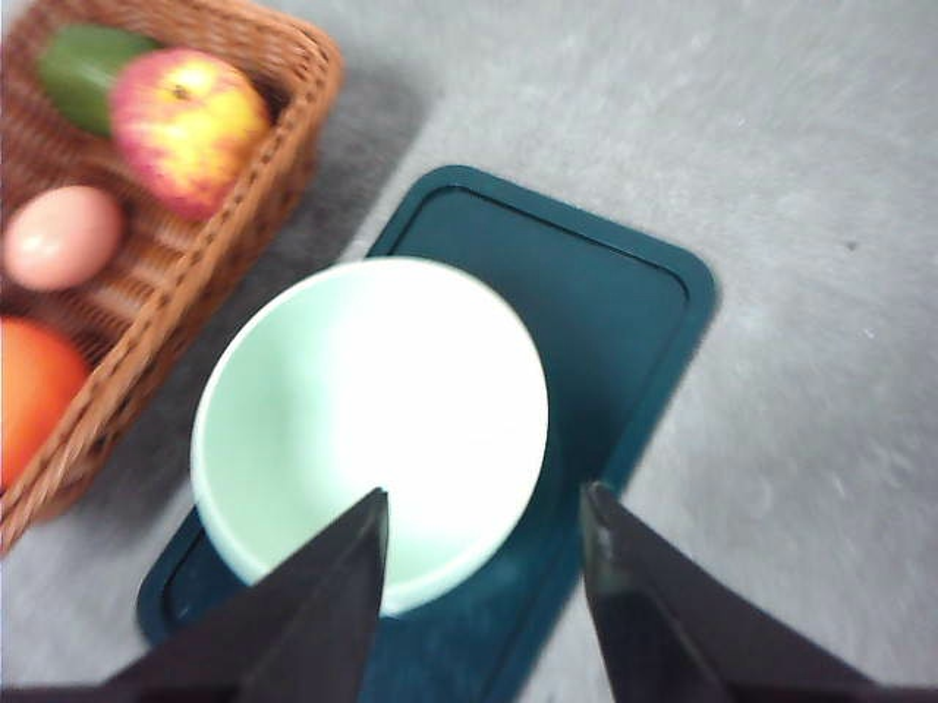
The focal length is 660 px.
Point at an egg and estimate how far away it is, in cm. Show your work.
Location: (60, 236)
Edges: (63, 188), (63, 290)
Size in the image = 290 - 188 = 102 px
True size: about 5.0 cm
Depth = focal length * true size / size in the image = 660 * 5.0 / 102 = 32.4 cm
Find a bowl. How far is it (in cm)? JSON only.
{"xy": [365, 423], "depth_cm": 29.2}
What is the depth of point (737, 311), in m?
0.302
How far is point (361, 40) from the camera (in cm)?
39.6
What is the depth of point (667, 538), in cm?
27.1
